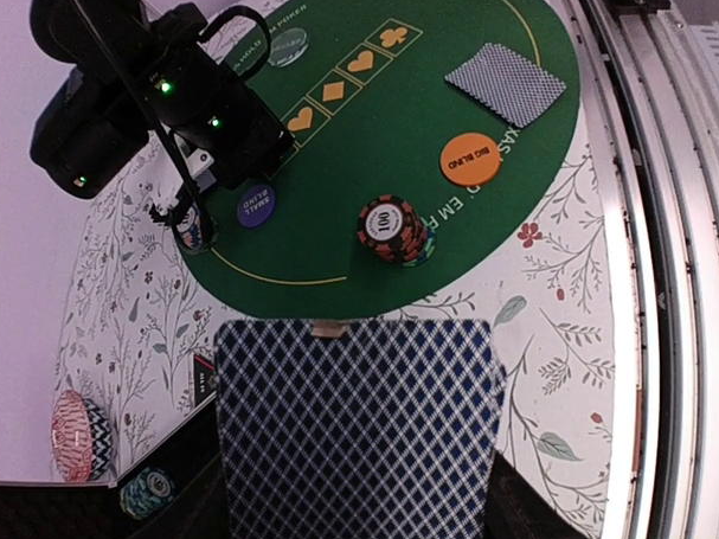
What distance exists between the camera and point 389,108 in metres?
0.354

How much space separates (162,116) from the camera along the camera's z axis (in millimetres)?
224

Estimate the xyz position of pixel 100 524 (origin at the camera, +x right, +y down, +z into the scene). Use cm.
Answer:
(-26.1, 25.8, 29.4)

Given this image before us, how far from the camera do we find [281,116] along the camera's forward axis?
415mm

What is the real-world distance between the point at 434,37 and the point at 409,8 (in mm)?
67

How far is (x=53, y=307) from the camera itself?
20.05 inches

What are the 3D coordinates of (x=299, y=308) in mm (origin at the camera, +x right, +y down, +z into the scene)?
(-51, 33, 335)

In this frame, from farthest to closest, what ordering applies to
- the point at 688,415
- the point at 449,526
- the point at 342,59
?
the point at 342,59, the point at 688,415, the point at 449,526

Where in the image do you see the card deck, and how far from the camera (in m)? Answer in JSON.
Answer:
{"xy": [355, 442], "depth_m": 0.077}

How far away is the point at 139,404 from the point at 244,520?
15.77 inches

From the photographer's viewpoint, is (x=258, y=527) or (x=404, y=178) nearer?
(x=258, y=527)

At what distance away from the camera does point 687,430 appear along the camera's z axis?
188 mm

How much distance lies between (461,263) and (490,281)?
0.026 meters

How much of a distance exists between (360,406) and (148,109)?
212mm

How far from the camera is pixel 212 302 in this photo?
0.381m

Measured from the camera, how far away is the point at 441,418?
7.6cm

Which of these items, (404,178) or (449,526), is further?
(404,178)

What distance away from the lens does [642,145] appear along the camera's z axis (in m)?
0.259
